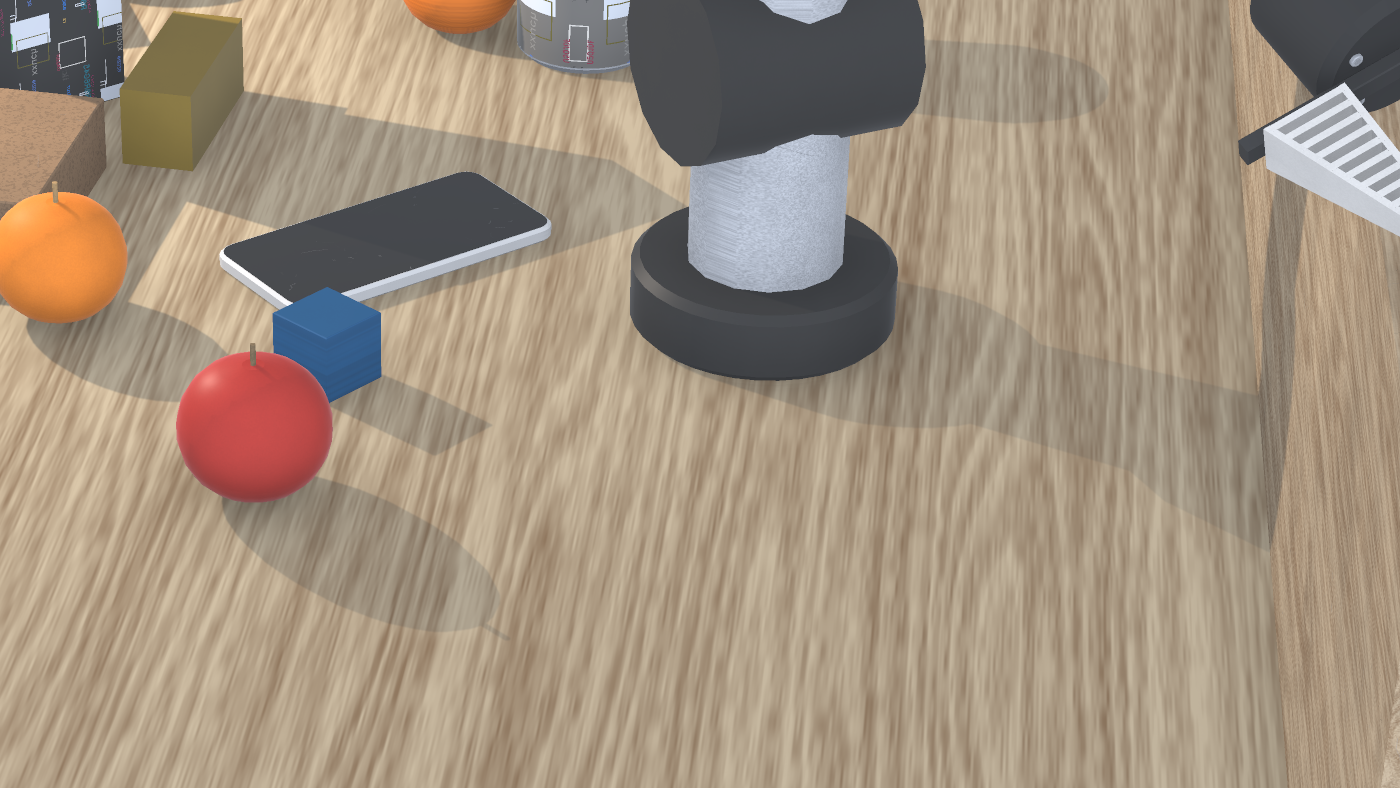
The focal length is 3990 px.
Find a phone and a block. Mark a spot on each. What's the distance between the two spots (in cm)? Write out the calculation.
Phone: pixel (387, 241), depth ~ 196.2 cm
Block: pixel (331, 340), depth ~ 182.5 cm
Gap in the image plane ~ 5.3 cm
Depth gap = 196.2 - 182.5 = 13.7 cm
Distance = sqrt(gap in the image plane**2 + depth gap**2) = sqrt(5.3**2 + 13.7**2) = 14.7 cm
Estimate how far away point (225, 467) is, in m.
1.731
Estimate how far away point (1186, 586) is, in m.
1.731
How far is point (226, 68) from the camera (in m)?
2.080
